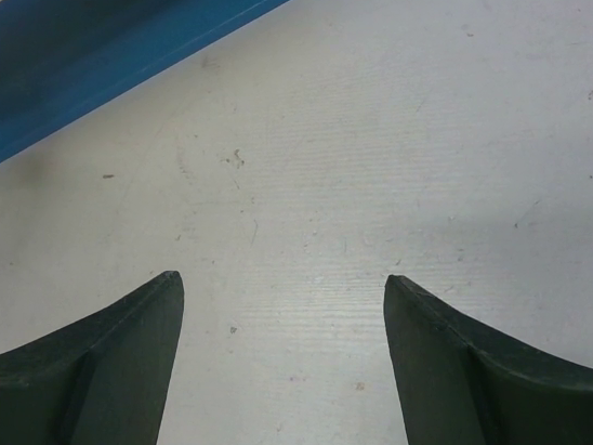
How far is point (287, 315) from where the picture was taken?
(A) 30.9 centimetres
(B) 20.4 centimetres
(A)
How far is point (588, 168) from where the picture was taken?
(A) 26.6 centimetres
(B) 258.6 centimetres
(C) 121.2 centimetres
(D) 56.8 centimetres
(A)
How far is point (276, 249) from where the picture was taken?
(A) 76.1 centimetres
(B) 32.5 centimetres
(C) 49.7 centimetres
(B)
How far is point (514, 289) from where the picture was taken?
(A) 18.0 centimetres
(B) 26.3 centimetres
(B)
